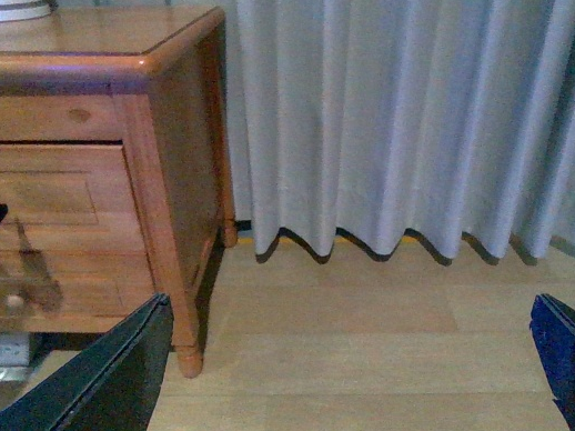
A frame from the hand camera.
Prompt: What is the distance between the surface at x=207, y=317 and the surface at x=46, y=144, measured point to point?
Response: Roughly 46.0 cm

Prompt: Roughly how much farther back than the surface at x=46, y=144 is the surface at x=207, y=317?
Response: Roughly 35.5 cm

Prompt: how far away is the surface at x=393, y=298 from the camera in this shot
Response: Roughly 88.3 cm

